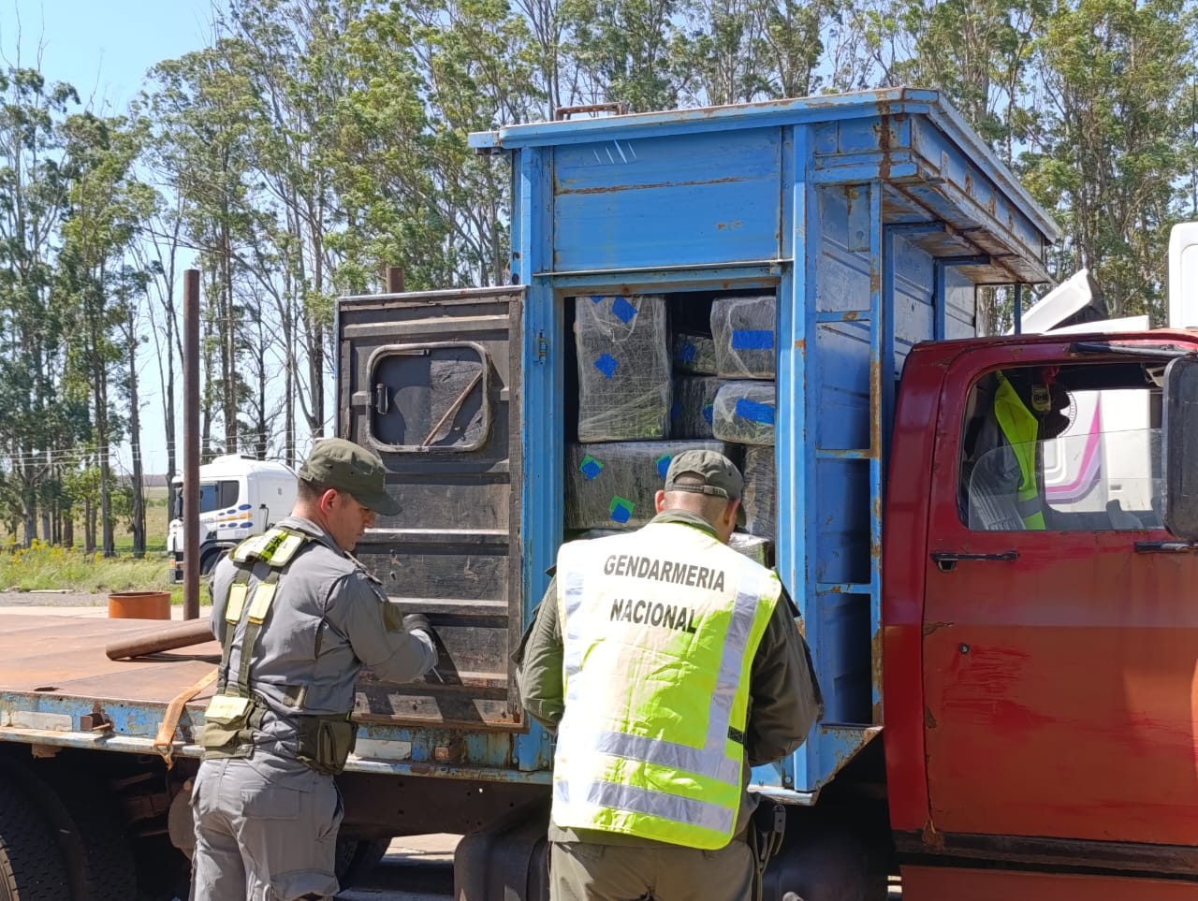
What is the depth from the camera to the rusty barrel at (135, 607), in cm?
645.7
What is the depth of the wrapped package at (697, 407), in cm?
348.8
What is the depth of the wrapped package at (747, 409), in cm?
332.4
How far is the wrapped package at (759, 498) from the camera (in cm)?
329.5
